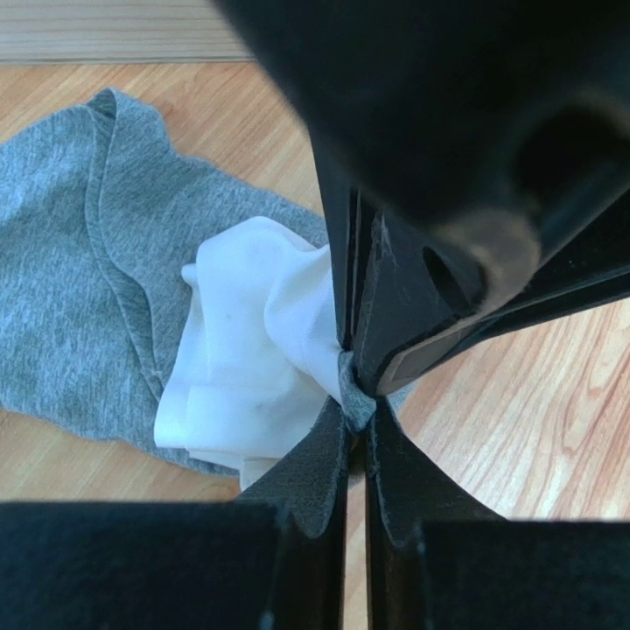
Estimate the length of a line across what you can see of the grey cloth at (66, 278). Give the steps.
Physical size ≈ 9.8 cm
Edges: (14, 409), (138, 102)
Size in pixels = √((138 - 14)² + (409 - 102)²) = 331 px
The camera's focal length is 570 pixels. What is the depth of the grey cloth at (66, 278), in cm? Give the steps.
Distance from the camera = focal length · physical size / size in pixels = 570 · 9.8 / 331 = 16.9 cm
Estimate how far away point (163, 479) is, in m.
0.17
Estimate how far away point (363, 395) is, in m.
0.13
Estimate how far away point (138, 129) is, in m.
0.17
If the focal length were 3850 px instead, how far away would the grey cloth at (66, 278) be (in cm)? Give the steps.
Distance from the camera = focal length · physical size / size in pixels = 3850 · 9.8 / 331 = 114.0 cm
